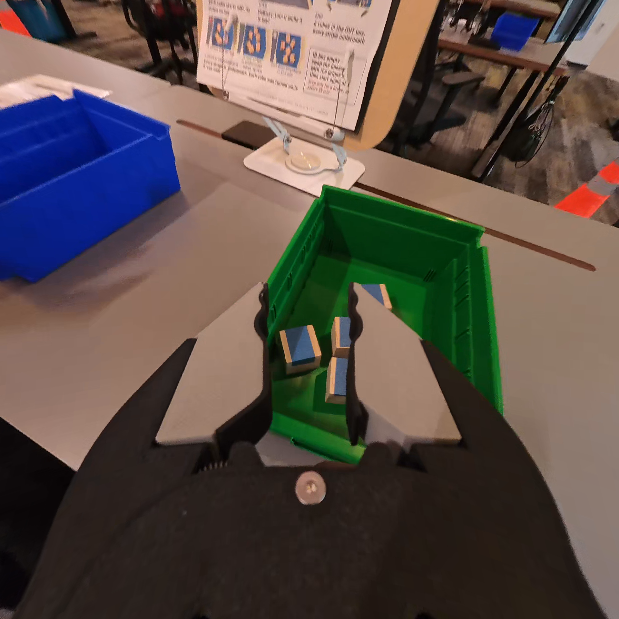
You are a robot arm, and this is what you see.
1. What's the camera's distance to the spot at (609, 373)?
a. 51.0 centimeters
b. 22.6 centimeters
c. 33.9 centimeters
c.
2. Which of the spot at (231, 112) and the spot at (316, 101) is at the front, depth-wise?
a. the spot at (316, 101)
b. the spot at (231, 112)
a.
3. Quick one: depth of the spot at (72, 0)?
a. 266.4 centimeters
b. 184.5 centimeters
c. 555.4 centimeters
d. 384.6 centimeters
d.
